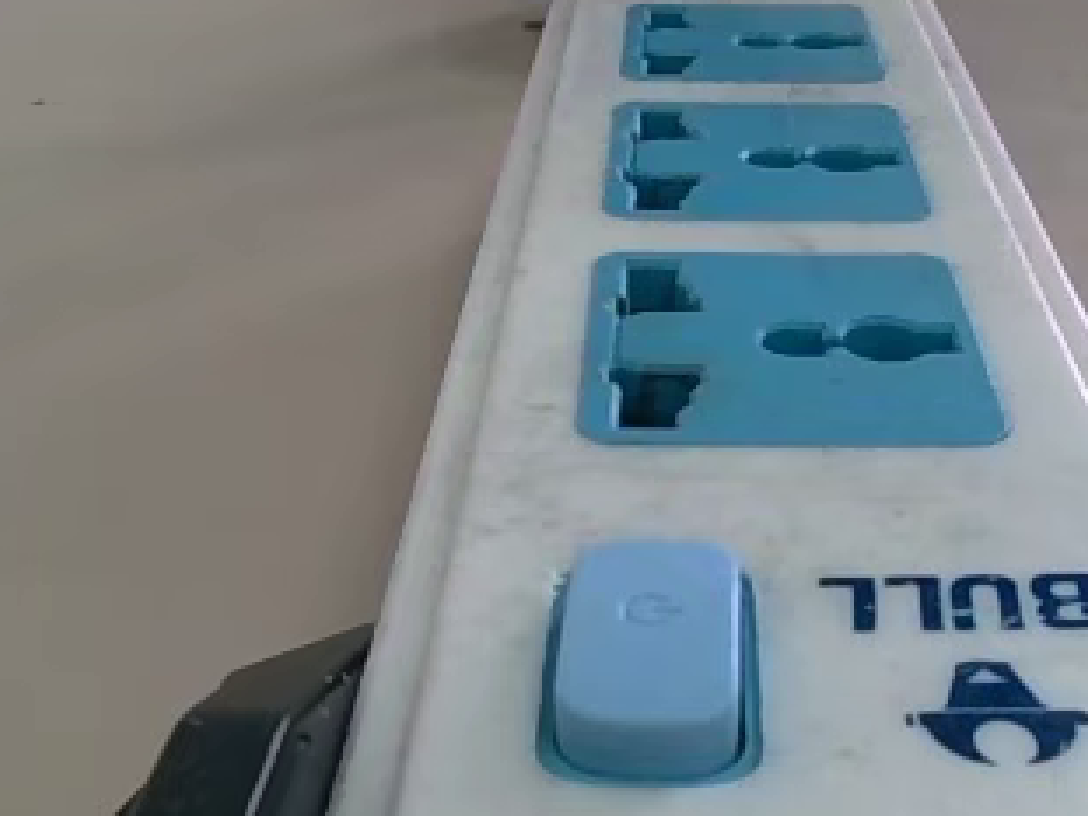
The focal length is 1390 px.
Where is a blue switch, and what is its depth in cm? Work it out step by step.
Pixel: (645, 656)
Edges: (544, 661), (753, 661)
Span in the image = 753 − 544 = 209 px
True span ≈ 1.3 cm
Depth = focal length × true span / span in the image = 1390 × 1.3 / 209 = 8.6 cm
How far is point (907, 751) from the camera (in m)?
0.081
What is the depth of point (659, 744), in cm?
7.8
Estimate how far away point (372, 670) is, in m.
0.088
